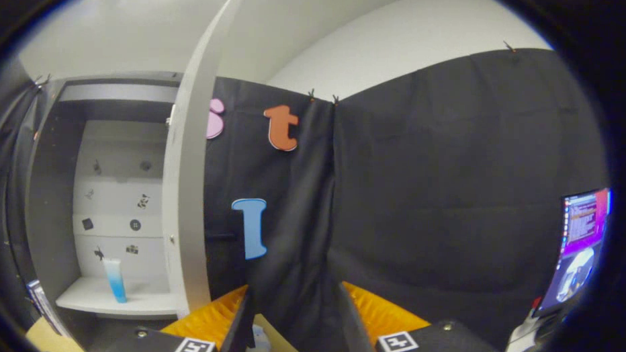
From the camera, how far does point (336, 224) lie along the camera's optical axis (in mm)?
1125

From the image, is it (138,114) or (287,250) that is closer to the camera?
(138,114)

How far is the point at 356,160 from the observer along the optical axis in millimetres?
1097

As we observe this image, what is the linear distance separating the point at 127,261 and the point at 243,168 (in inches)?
26.37

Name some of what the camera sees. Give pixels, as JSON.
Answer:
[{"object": "cabinet door", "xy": [188, 206]}]

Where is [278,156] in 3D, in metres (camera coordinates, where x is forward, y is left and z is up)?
(1.110, 0.174, 0.114)

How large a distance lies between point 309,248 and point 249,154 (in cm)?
63.9

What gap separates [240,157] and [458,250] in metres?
1.004

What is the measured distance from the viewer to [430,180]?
29.89 inches

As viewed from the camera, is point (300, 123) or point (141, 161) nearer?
point (141, 161)

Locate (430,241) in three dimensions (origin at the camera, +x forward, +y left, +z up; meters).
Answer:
(0.705, -0.444, -0.262)

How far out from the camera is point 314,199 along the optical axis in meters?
1.133

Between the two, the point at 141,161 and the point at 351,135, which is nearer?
the point at 141,161

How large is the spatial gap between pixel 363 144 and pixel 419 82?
46.0 centimetres

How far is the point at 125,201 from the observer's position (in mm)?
499

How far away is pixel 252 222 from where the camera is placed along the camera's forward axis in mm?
955

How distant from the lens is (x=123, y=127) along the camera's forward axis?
20.28 inches

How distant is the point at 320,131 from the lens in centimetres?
126.4
